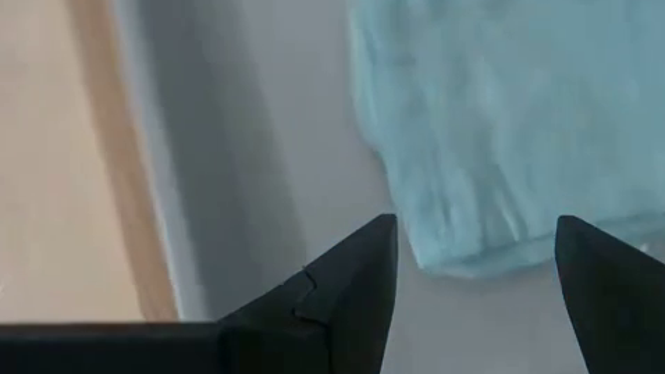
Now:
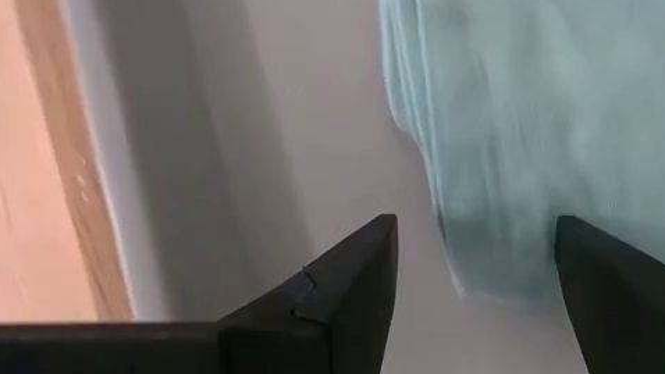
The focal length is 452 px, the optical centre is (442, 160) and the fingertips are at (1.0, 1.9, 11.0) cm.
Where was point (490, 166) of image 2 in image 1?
[433, 167]
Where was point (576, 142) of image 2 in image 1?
[500, 150]
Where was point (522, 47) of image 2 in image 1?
[457, 83]
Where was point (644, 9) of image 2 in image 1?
[548, 50]
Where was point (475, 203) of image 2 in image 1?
[422, 194]
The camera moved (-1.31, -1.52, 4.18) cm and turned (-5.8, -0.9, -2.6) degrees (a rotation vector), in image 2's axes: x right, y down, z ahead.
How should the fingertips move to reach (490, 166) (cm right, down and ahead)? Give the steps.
In image 1: (433, 167)
Lens distortion: small
Without the rotation = (433, 167) rotated by (5.8, 0.9, 2.6) degrees = (441, 121)
Parallax in x = 441 − 490 = -49 px
Pixels from centre = 441 − 442 = -1 px
Depth = (focal length × move right − pixels from centre × move ahead) ÷ parallax = (452 × (-1.31) − (-1) × 4.18) ÷ (-49) = (-592.12 − (-4.18)) ÷ (-49) = -587.94 ÷ (-49) = 12.0 cm
Right of the camera = (x − centre x) × depth ÷ focal length = (490 − 442) × 12.0 ÷ 452 = 1.3 cm
Down from the camera = (y − centre y) × depth ÷ focal length = (166 − 160) × 12.0 ÷ 452 = 0.2 cm
From the fingertips = (right, down, depth) − fingertips = (1.3, 0.2, 12.0) − (1.0, 1.9, 11.0) = (0.3, -1.7, 1.0) cm
If I closed now, would that point be between the fingertips? no
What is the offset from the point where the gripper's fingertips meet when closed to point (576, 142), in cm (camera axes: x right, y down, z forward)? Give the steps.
In image 1: (500, 150)
Lens distortion: small
Without the rotation = (500, 150) rotated by (5.8, 0.9, 2.6) degrees = (509, 107)
Parallax in x = 509 − 576 = -67 px
Pixels from centre = 509 − 442 = 67 px
Depth = (focal length × move right − pixels from centre × move ahead) ÷ parallax = (452 × (-1.31) − 67 × 4.18) ÷ (-67) = (-592.12 − 280.06) ÷ (-67) = -872.18 ÷ (-67) = 13.0 cm
Right of the camera = (x − centre x) × depth ÷ focal length = (576 − 442) × 13.0 ÷ 452 = 3.9 cm
Down from the camera = (y − centre y) × depth ÷ focal length = (142 − 160) × 13.0 ÷ 452 = -0.5 cm
From the fingertips = (right, down, depth) − fingertips = (3.9, -0.5, 13.0) − (1.0, 1.9, 11.0) = (2.9, -2.4, 2.0) cm
If I closed now, would that point be between the fingertips? no
